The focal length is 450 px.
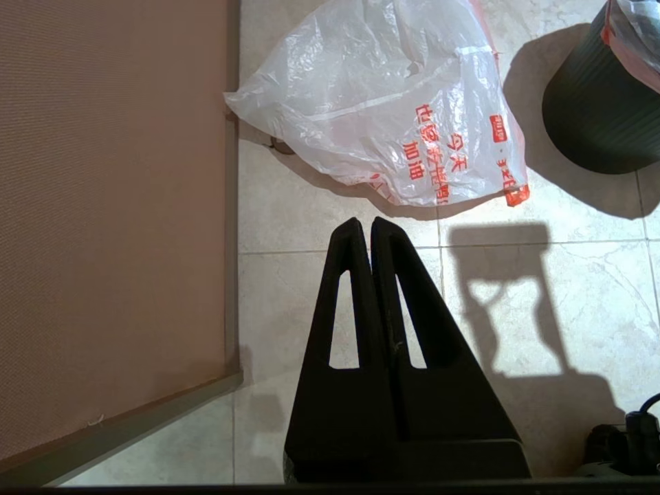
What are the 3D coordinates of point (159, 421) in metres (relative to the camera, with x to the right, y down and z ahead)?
(-0.157, 0.159, 0.406)

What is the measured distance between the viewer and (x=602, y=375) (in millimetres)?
631

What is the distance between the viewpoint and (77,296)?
0.318 m

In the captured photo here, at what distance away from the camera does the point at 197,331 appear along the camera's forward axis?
51.2cm

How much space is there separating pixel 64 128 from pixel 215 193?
0.286 metres

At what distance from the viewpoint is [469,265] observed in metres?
0.665

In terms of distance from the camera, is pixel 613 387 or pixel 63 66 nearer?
pixel 63 66

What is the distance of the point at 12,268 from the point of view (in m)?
0.264

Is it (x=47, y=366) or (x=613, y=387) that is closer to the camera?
(x=47, y=366)

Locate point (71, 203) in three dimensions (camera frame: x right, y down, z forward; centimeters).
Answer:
(-18.2, -3.1, 31.4)

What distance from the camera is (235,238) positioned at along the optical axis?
0.668 metres

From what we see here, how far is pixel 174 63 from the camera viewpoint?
49.1cm

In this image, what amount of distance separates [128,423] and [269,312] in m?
0.313

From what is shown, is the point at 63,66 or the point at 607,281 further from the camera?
the point at 607,281

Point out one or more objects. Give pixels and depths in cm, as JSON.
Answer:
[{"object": "small round black plastic bin", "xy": [608, 127], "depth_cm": 58.3}]

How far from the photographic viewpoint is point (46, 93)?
0.293 metres

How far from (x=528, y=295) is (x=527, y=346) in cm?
7.4

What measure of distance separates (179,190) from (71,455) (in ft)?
0.905
